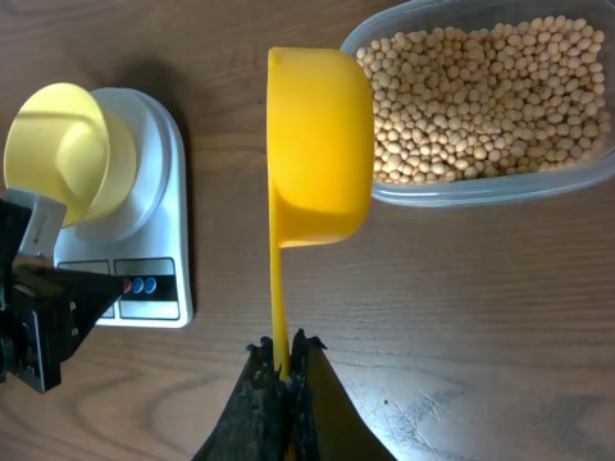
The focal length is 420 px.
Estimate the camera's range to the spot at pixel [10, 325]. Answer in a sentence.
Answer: The depth at the spot at pixel [10, 325] is 0.256 m.
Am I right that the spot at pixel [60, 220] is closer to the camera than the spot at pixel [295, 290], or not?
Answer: Yep
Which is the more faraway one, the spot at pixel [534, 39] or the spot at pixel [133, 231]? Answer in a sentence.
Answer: Between the spot at pixel [534, 39] and the spot at pixel [133, 231], the more distant from the lens is the spot at pixel [133, 231].
